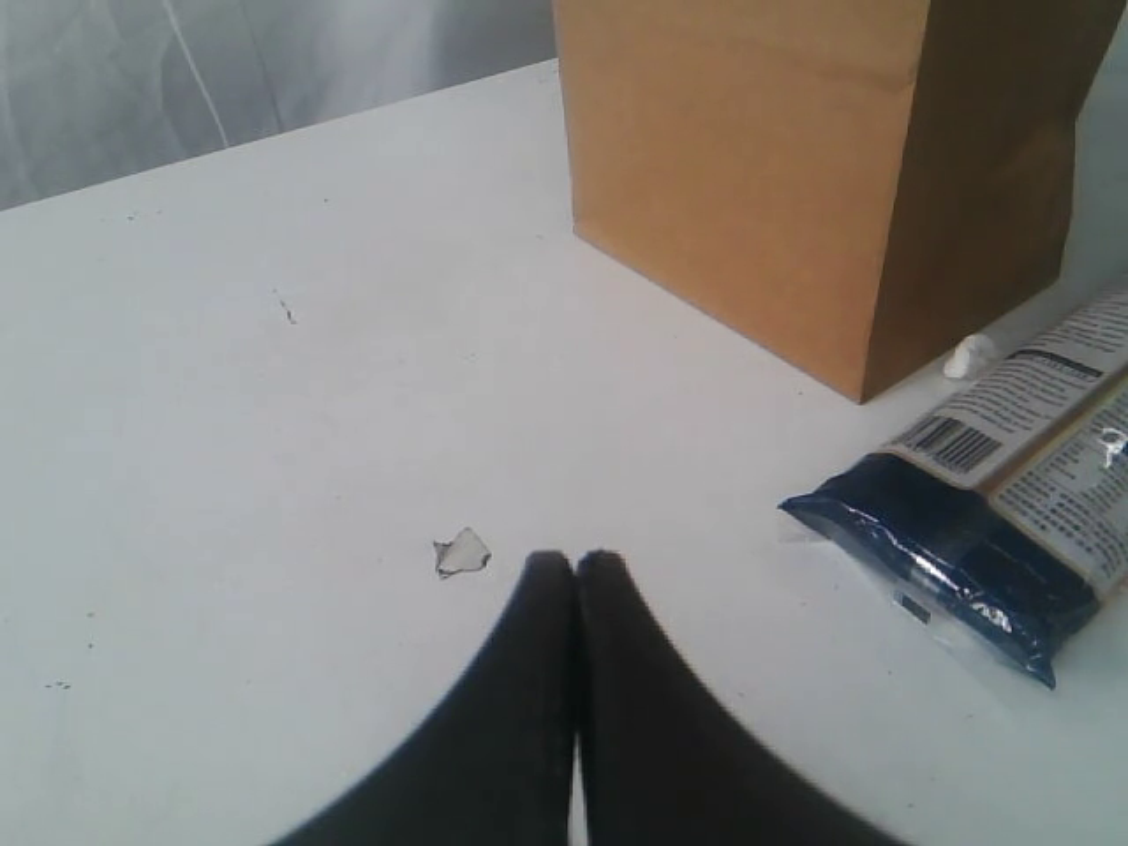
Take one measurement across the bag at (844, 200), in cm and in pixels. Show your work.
Physical size ≈ 23.2 cm
Endpoints: (575, 200), (1070, 200)
Apparent size = 1070 − 575 = 495 px
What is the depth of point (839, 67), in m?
0.288
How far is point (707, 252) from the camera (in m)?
0.397
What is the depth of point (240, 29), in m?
0.716
